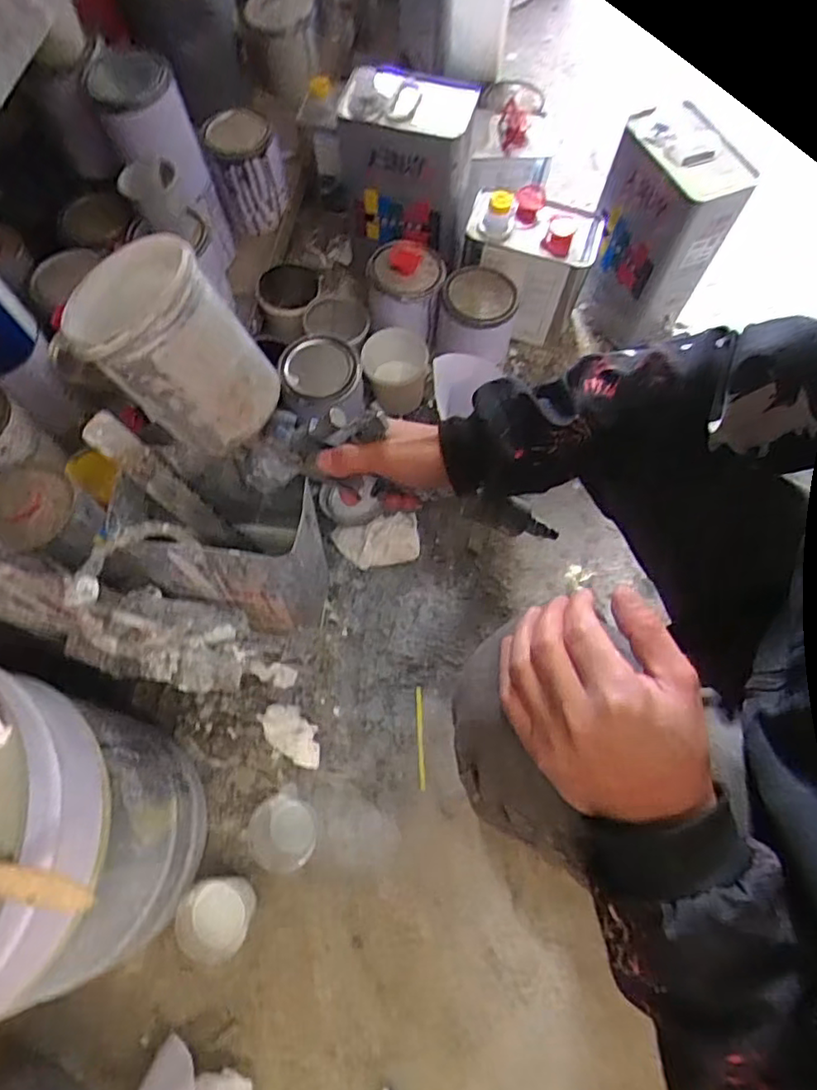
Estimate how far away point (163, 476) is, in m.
0.612
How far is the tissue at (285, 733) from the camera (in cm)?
71.2
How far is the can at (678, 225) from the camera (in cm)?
84.1
